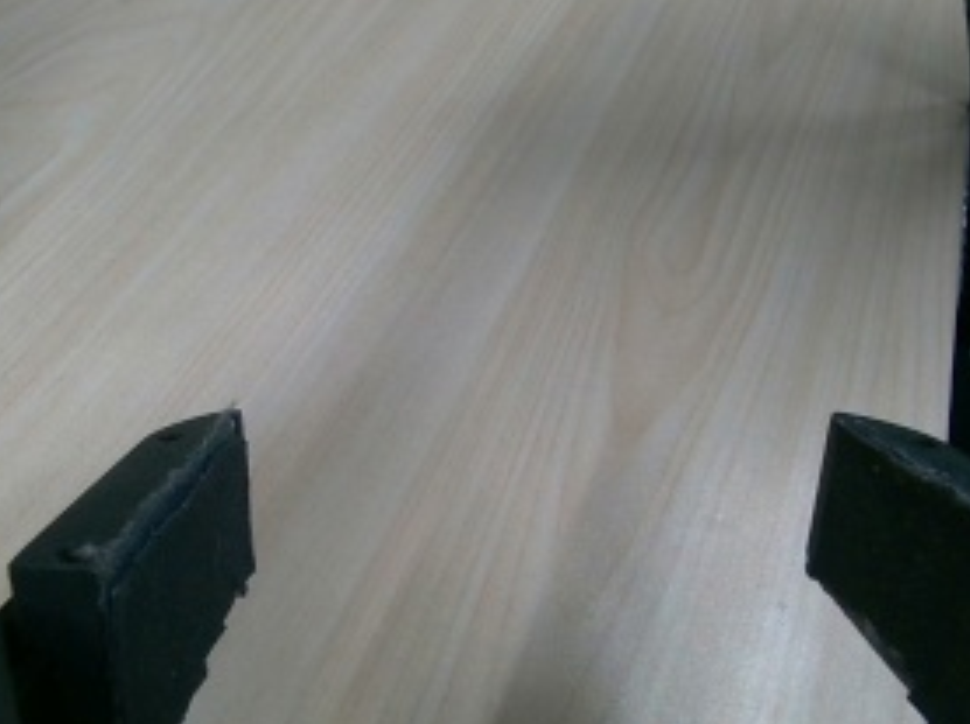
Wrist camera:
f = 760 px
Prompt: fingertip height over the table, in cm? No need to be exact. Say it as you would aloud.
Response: four centimetres

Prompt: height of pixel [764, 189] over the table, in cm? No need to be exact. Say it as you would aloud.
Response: zero centimetres

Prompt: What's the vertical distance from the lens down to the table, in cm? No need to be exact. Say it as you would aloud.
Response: fourteen centimetres

